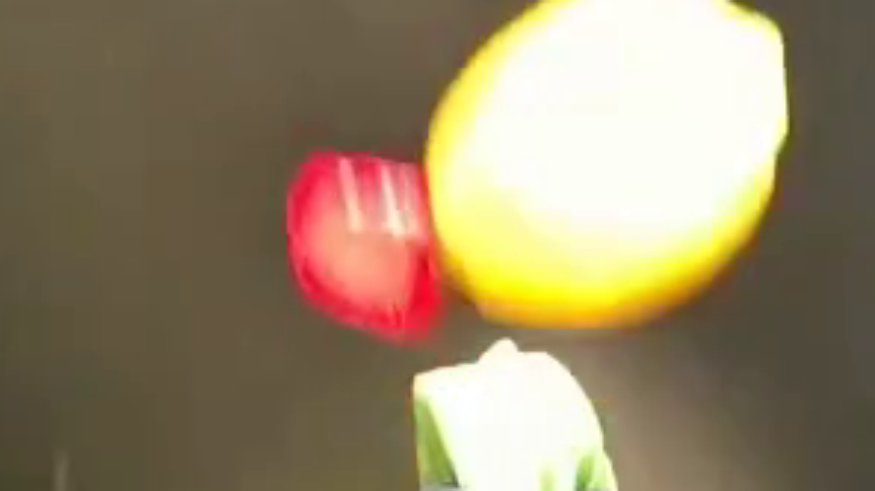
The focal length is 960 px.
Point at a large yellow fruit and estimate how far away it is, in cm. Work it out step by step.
Pixel: (610, 128)
Opposite edges: (427, 144), (778, 144)
Apparent size = 778 - 427 = 351 px
Real size ≈ 6.7 cm
Depth = focal length · real size / apparent size = 960 · 6.7 / 351 = 18.3 cm
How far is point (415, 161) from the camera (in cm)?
21.7
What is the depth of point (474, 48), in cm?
21.1
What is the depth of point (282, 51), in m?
0.213
